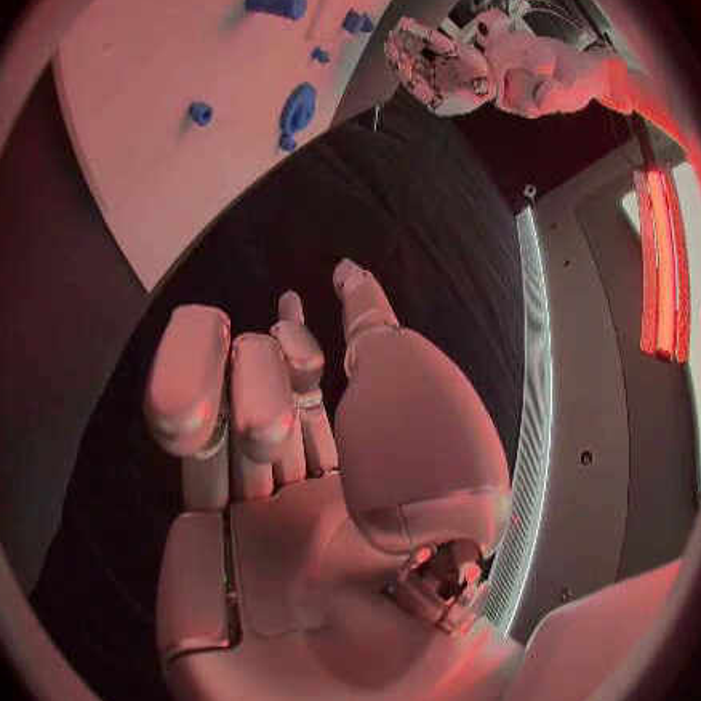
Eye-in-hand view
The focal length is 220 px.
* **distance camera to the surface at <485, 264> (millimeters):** 1394
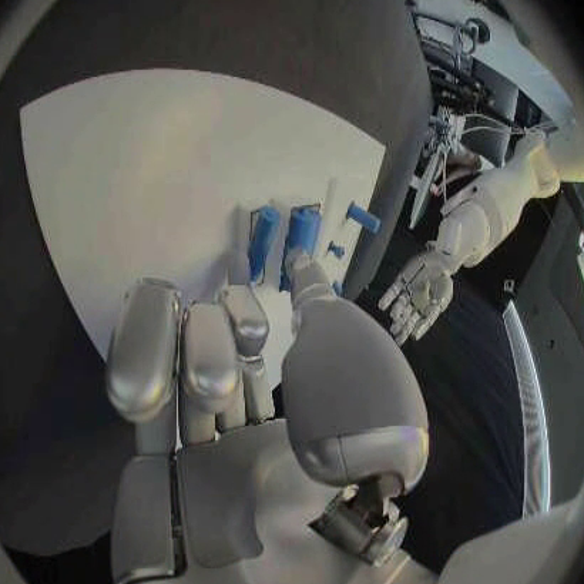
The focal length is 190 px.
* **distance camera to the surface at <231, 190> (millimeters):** 115
